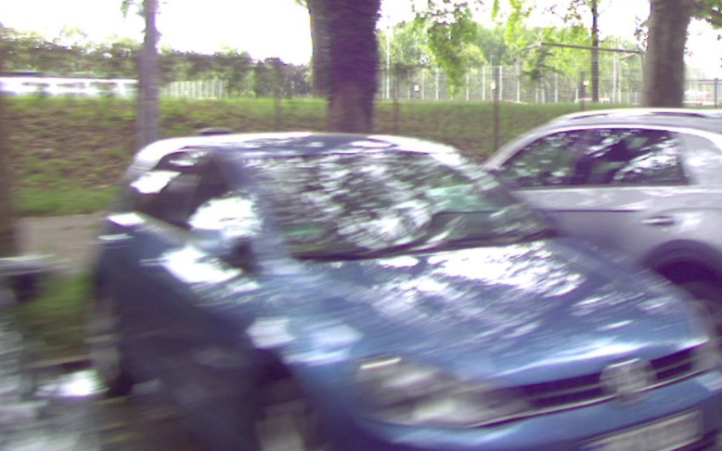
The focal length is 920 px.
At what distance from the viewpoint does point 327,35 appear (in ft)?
52.7

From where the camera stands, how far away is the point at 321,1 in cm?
1603

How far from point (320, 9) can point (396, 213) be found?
11.3 meters

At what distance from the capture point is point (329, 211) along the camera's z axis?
6073 millimetres

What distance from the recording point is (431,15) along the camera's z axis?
115ft

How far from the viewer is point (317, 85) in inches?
672

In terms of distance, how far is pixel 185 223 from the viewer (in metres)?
4.58

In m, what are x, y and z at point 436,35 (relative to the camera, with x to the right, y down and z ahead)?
(2.88, -6.90, 34.42)

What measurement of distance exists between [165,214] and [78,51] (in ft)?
35.7

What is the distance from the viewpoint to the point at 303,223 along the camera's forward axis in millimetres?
5996

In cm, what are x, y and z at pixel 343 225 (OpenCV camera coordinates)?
(-8, 0, 517)

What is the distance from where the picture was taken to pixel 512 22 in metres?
38.0

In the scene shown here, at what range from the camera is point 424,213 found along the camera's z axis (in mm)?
4836

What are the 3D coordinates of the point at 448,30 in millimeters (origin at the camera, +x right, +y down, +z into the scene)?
(3322, -7095, 34389)

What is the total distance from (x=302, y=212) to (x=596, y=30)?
110 ft

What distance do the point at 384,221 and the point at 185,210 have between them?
1.18m
